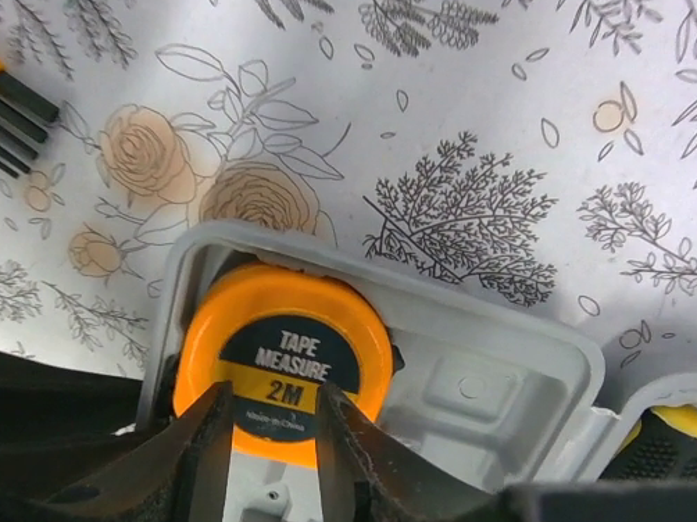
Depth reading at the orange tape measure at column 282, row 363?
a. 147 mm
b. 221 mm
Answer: a. 147 mm
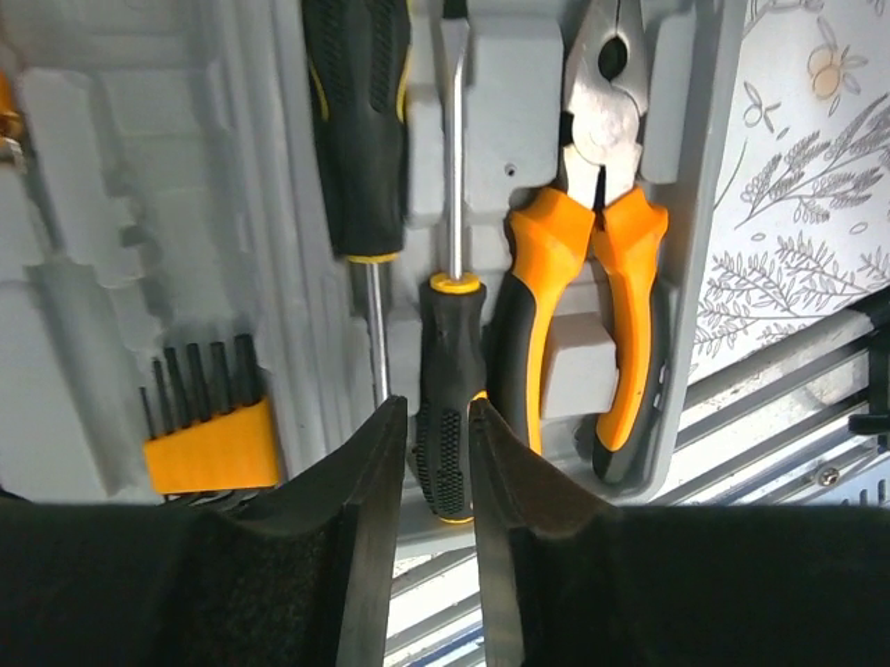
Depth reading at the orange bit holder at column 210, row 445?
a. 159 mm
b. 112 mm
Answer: a. 159 mm
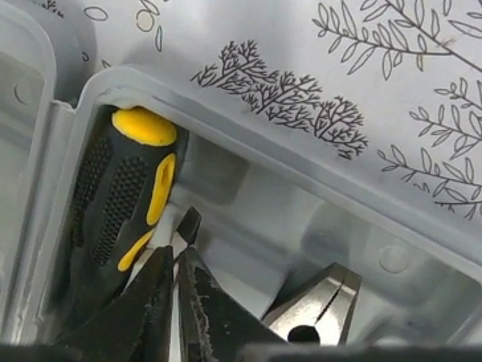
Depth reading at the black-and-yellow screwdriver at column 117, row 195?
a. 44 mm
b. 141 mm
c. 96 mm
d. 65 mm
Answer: b. 141 mm
